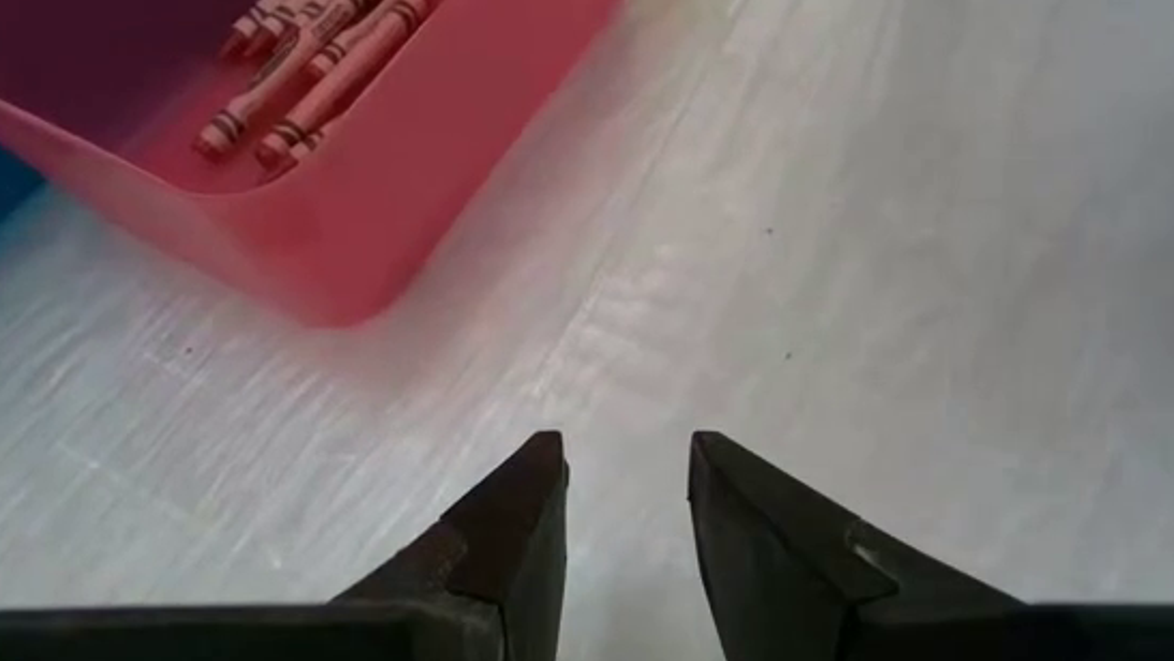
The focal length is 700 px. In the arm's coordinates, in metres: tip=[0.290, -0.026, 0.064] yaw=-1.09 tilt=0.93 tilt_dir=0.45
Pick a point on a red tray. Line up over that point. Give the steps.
Red tray: at (301, 189)
Where the gripper would land: (600, 572)
Gap right in the image ≈ -0.061 m
Gap up in the image ≈ 0.054 m
Image right, in the arm's axes = (cos(yaw), sin(yaw)) = (cos(-1.09), sin(-1.09)) = (0.462, -0.887)
Image up, in the arm's axes = (-sin(yaw), cos(yaw)) = (0.887, 0.462)
Move = gap right × image right + gap up × image up = -0.061 × (0.462, -0.887) + 0.054 × (0.887, 0.462) = (0.020, 0.079) m
Target = tip + move = (0.290, -0.026) + (0.020, 0.079) = (0.310, 0.053) m
Length of the move = √(0.020² + 0.079²) = 0.081 m
Lined up already (within 0.02 m)? 0.081 ≥ 0.02, so no
